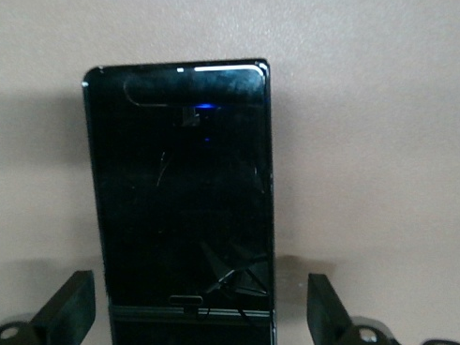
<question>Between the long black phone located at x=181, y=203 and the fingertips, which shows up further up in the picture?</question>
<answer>The long black phone located at x=181, y=203.</answer>
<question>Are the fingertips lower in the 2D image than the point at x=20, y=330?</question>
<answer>No.</answer>
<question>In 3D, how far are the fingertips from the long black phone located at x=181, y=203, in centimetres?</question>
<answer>4.7 centimetres.</answer>
